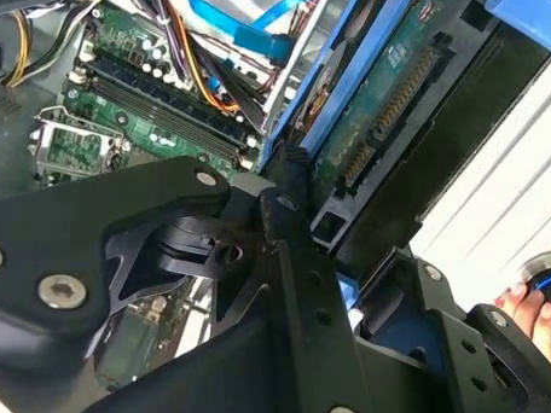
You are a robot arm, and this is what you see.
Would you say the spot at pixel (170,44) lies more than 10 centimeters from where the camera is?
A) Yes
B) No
A)
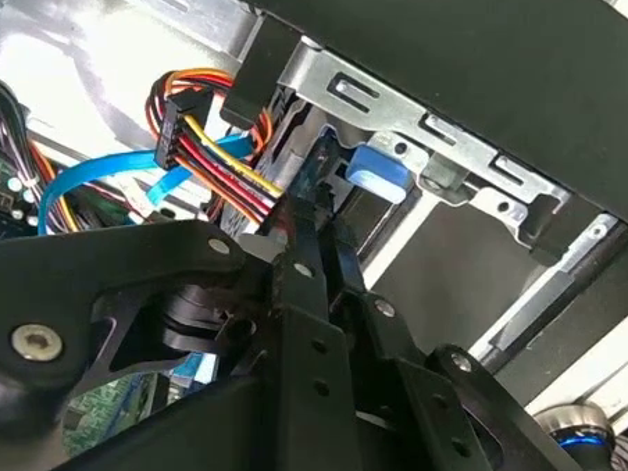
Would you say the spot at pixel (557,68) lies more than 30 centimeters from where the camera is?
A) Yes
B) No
B)
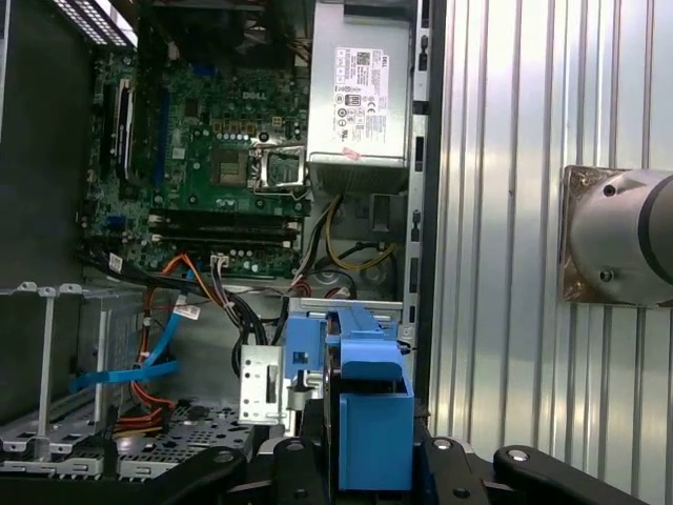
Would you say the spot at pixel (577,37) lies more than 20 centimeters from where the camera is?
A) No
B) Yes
B)
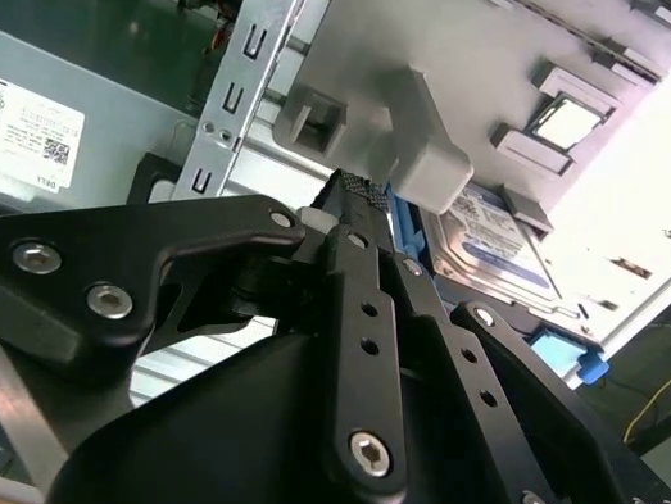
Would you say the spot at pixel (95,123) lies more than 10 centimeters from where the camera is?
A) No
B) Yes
B)
